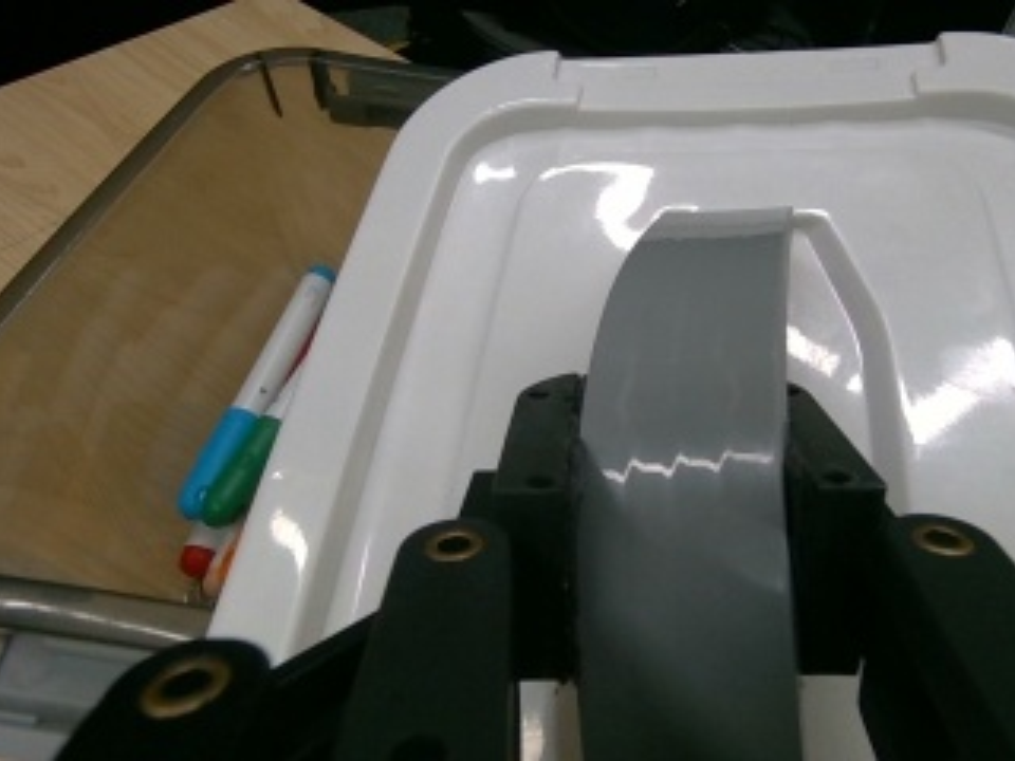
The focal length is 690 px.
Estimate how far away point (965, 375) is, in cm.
12.7
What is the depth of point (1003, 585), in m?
0.06
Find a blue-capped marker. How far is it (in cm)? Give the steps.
Position in the image: (296, 325)
Edges: (184, 516), (328, 269)
Span in the image = sqrt((328 - 184)**2 + (516 - 269)**2) = 286 px
Physical span ~ 12.9 cm
Distance = focal length * physical span / span in the image = 690 * 12.9 / 286 = 31.1 cm
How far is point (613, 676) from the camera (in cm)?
7.3
